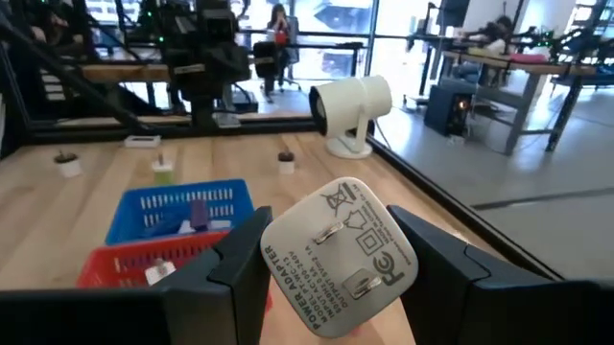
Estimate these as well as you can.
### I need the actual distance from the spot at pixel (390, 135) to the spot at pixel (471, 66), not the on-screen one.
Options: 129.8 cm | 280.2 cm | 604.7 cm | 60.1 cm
129.8 cm

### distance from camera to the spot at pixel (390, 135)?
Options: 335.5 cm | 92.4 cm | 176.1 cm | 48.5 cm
335.5 cm

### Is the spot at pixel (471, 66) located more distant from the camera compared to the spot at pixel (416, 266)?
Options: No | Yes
Yes

